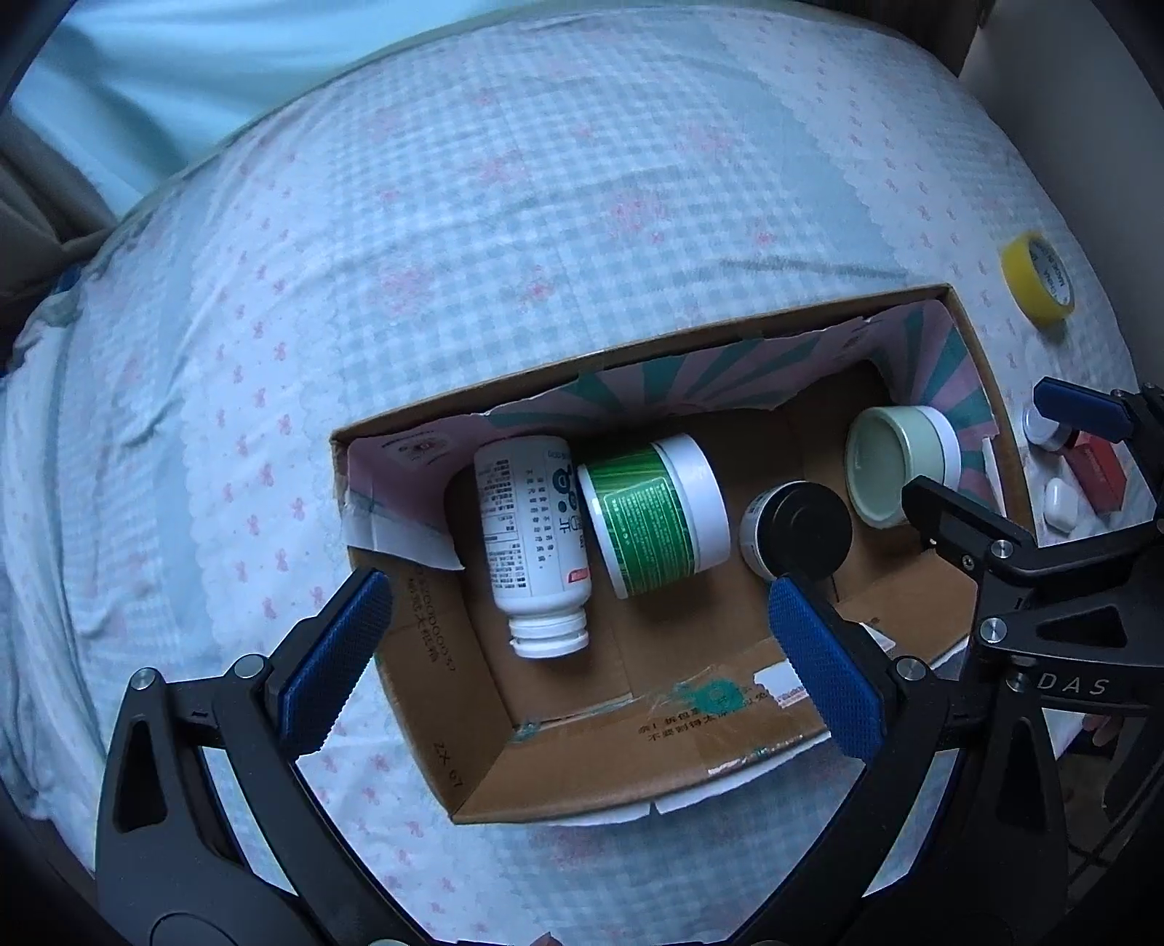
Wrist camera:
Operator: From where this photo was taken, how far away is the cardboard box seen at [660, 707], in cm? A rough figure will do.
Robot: It's roughly 18 centimetres from the lens.
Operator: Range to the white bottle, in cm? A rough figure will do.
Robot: It's about 19 centimetres away.
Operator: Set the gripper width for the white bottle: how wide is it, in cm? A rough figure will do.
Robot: Roughly 4 centimetres.
